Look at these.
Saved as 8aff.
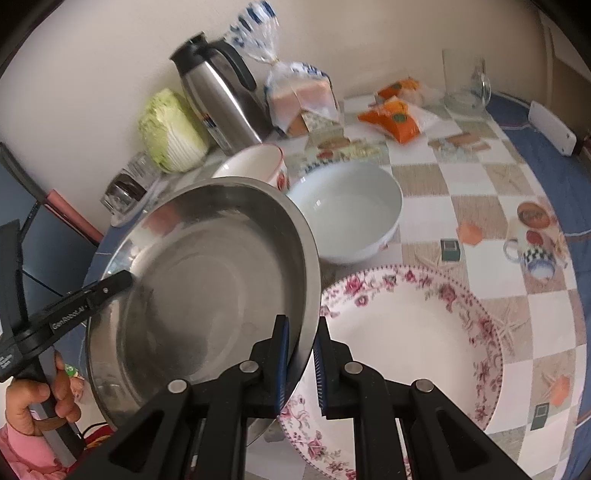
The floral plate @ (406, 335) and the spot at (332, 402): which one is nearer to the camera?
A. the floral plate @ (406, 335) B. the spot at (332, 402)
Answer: B. the spot at (332, 402)
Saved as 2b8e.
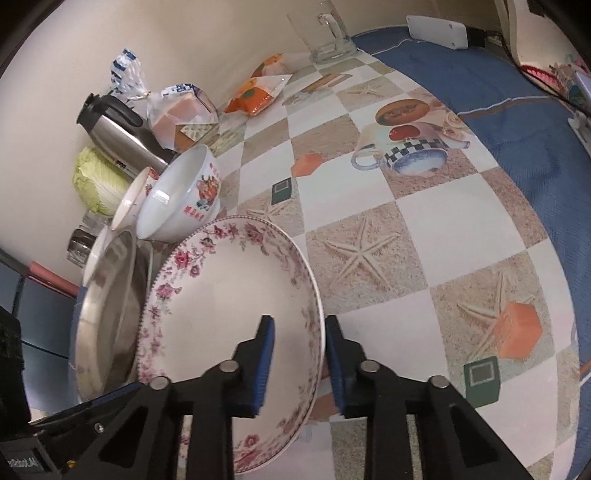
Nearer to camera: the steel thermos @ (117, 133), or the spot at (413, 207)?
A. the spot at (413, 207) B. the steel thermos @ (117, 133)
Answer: A. the spot at (413, 207)
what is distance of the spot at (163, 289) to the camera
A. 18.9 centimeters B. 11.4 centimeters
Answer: A. 18.9 centimeters
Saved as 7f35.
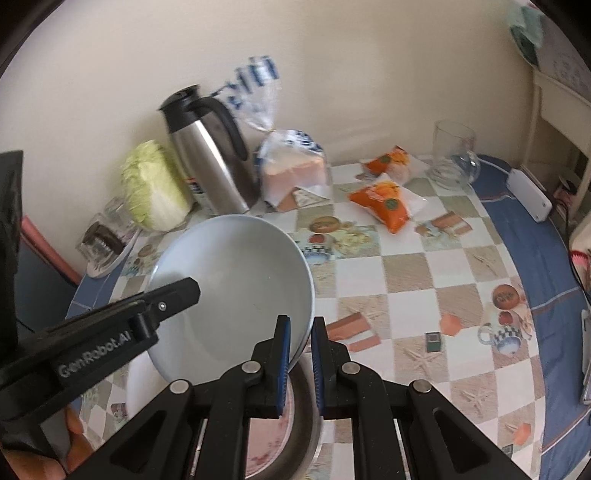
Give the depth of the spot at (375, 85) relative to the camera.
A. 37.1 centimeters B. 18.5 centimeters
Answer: A. 37.1 centimeters
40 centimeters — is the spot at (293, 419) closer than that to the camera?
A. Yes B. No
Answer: A. Yes
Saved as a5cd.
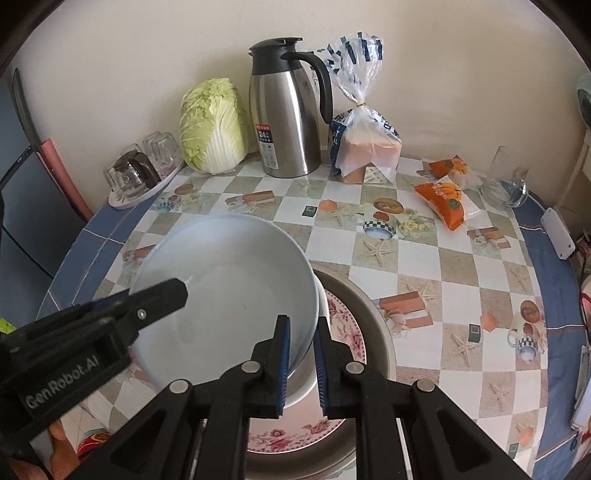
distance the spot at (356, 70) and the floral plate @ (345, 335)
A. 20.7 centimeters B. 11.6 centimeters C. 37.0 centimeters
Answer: C. 37.0 centimeters
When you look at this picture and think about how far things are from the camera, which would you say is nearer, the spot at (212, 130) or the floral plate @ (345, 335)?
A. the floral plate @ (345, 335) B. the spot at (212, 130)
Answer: A. the floral plate @ (345, 335)
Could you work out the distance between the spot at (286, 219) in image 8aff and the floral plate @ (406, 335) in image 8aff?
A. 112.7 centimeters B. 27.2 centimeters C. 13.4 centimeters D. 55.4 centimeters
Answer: C. 13.4 centimeters
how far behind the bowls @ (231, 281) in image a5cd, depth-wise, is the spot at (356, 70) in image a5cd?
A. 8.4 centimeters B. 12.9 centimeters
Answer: B. 12.9 centimeters
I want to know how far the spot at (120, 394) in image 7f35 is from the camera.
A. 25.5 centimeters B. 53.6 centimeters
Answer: A. 25.5 centimeters
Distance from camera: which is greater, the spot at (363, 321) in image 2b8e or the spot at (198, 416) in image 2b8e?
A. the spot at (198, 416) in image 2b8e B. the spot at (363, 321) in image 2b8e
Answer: B. the spot at (363, 321) in image 2b8e
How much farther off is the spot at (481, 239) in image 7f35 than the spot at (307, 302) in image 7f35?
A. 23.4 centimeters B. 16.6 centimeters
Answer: B. 16.6 centimeters
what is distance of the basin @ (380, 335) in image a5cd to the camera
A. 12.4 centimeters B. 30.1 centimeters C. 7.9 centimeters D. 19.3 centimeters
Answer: D. 19.3 centimeters
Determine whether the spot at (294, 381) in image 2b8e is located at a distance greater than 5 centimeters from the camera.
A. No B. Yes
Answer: B. Yes
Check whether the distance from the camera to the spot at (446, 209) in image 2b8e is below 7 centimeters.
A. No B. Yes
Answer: A. No
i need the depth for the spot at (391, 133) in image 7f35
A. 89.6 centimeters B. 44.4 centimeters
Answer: B. 44.4 centimeters
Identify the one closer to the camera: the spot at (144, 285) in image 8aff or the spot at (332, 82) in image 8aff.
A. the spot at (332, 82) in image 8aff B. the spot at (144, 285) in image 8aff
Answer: B. the spot at (144, 285) in image 8aff
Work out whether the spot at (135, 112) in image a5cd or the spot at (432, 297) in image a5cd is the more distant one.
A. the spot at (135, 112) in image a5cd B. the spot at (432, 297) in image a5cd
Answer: A. the spot at (135, 112) in image a5cd
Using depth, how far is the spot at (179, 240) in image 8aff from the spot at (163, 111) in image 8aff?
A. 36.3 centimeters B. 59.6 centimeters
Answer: A. 36.3 centimeters
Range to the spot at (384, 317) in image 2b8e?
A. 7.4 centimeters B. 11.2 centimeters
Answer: B. 11.2 centimeters
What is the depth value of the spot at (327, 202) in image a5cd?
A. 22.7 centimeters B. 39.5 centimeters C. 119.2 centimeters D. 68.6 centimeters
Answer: B. 39.5 centimeters
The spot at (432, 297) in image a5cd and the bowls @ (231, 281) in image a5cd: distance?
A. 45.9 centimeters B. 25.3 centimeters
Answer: B. 25.3 centimeters
